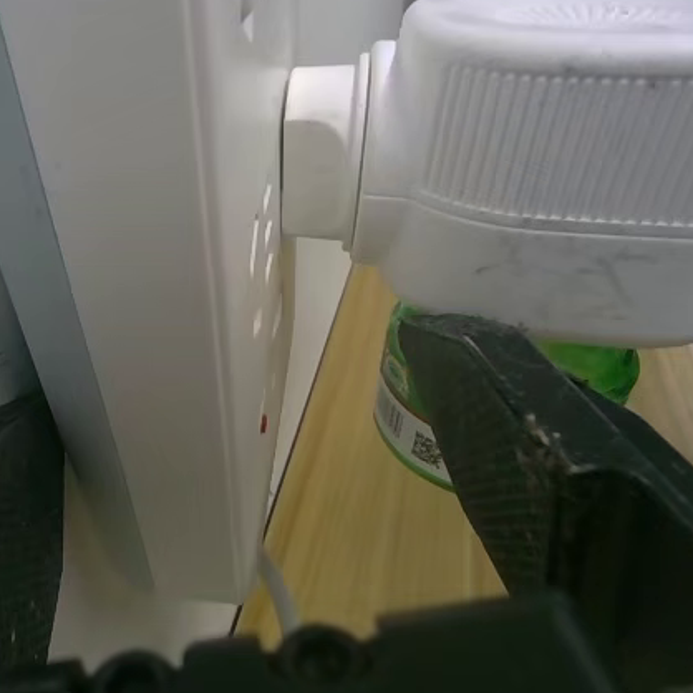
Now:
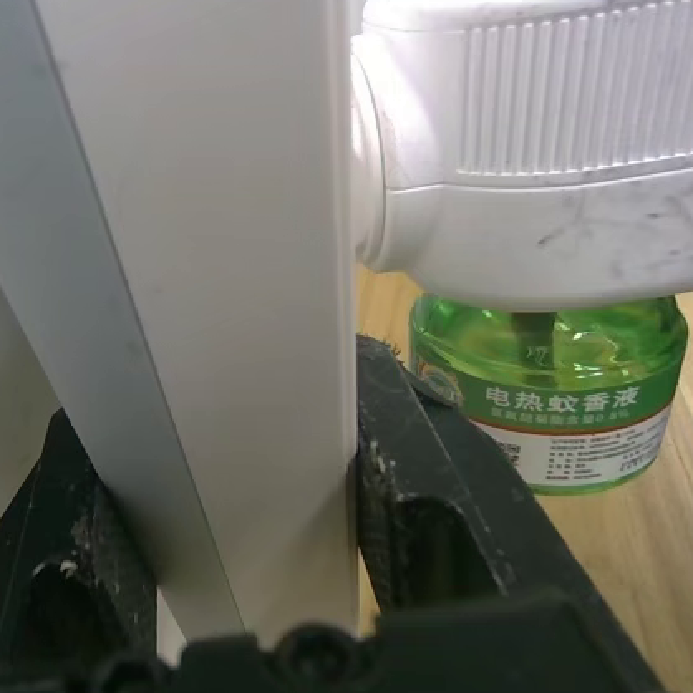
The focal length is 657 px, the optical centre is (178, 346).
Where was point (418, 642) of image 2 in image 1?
on the gripper
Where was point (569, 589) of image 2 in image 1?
on the gripper
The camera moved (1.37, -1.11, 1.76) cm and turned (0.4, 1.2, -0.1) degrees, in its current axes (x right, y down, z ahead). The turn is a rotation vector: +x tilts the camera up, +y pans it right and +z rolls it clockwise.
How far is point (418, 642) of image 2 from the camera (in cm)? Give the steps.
Match in image 1: it moves with the camera, so can't triangulate
Depth ≈ 5.5 cm
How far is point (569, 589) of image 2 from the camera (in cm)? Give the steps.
Match in image 1: it moves with the camera, so can't triangulate
Depth ≈ 5.9 cm
